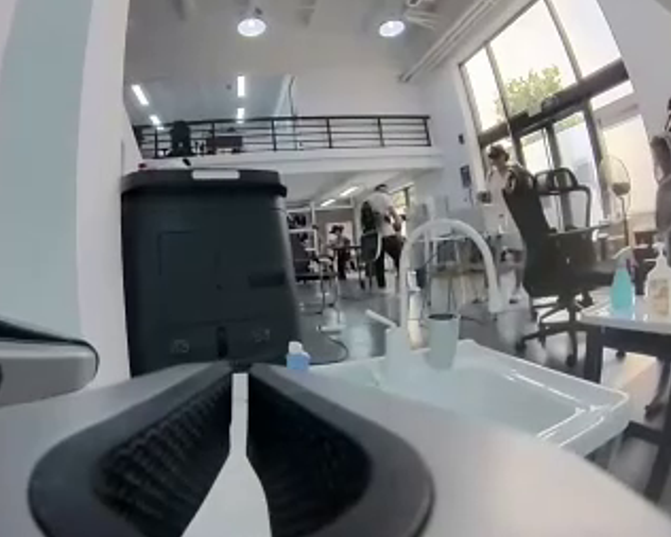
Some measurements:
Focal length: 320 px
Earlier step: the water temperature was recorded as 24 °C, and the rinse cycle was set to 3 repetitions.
Input: Between the spot at <291, 264> and the spot at <504, 13>, how much farther out is the latter in feet?
Output: Approximately 9.8 feet.
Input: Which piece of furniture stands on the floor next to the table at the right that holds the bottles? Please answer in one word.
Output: Chair
Input: depth of the spot at <466, 251> relative to the spot at <281, 310>, how much more
(Unit: feet)
Output: It's 9.1 feet farther away.
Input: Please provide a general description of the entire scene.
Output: The scene shows a bright, high-ceilinged indoor space with large windows and an upper level bordered by a railing. A basin and a large dark container stand in front of the gripper, while office seating and several people are visible farther back.
Input: Looking at this photo, what's the depth of the cup at <440, 342> in feet?
Output: That's 2.6 feet.
Input: What's the depth to the spot at <311, 323> in feet?
Output: It's about 11.3 feet away.
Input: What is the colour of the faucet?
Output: The faucet is white.
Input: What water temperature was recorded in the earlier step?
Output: 24 °C
